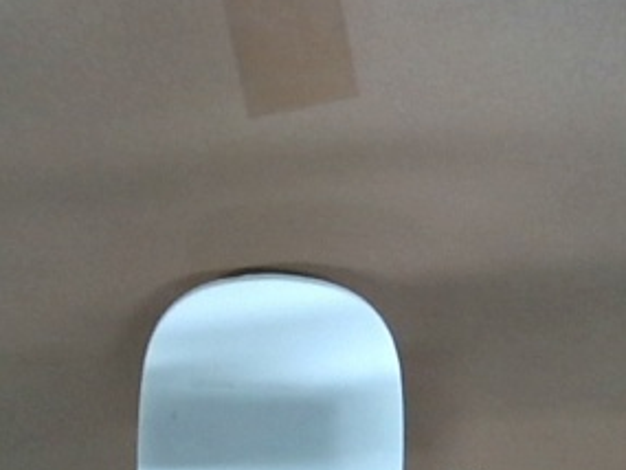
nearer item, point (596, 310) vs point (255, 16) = point (255, 16)
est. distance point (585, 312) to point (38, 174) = 127 mm
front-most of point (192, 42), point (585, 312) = point (192, 42)
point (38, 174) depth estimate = 181 mm
